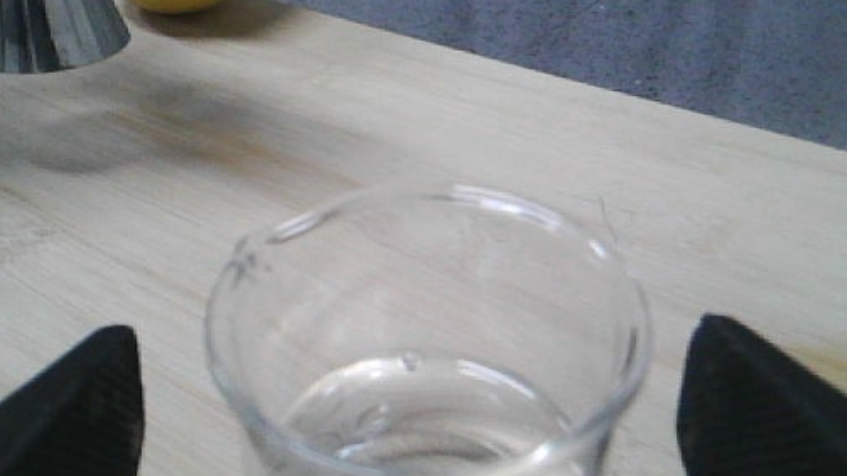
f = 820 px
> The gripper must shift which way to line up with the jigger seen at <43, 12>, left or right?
left
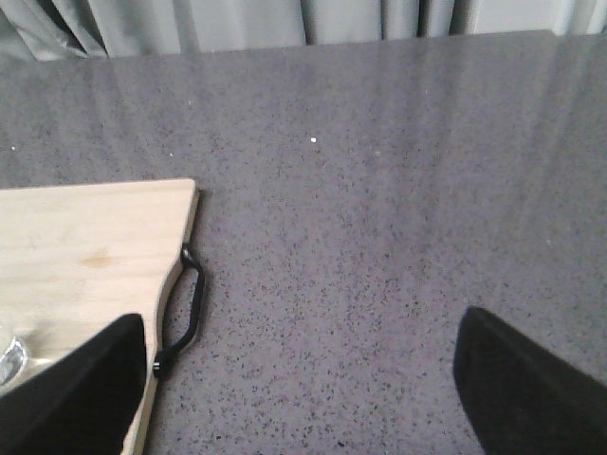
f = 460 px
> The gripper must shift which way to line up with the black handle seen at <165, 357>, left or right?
left
